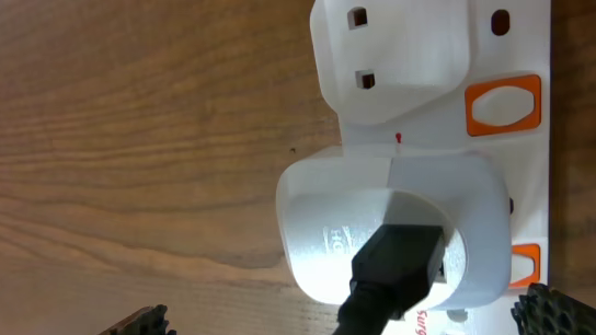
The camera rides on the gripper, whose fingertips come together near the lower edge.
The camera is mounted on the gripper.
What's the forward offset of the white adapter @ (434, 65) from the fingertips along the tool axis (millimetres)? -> 37
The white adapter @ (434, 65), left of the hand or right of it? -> right
